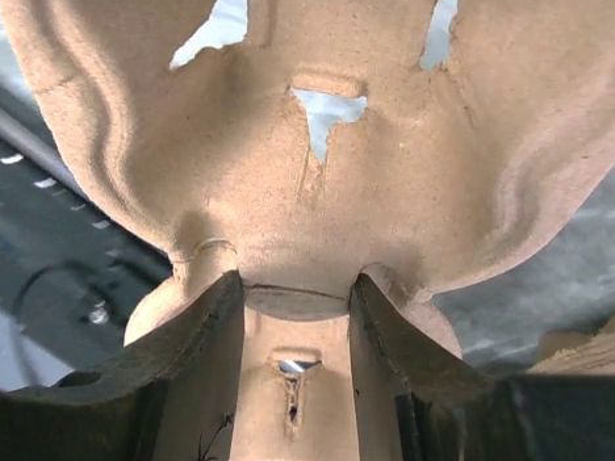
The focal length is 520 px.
### From where this photo was taken, how far away is the spot at pixel (88, 80)? [centimeters] Leave out the unit.
9.2

### From where this photo was taken, how far away is the spot at pixel (203, 117)? [centimeters] Leave out the unit.
12.6

### From where this photo was taken, how far away is the spot at pixel (66, 300)? [centimeters] Leave out the unit.
32.8

### From where this photo was taken, how far away is the spot at pixel (398, 219)? [centimeters] Leave out the unit.
13.1

### From where this photo was taken, how far away is the spot at pixel (509, 330)? [centimeters] Leave out the unit.
29.3

### From where this photo was taken, how far away is the spot at pixel (601, 352)? [centimeters] Leave out the unit.
23.4

### Estimate how far the spot at pixel (509, 330) lies from the spot at pixel (601, 352) in the physical scene. [centimeters] Leave out the unit.
6.2

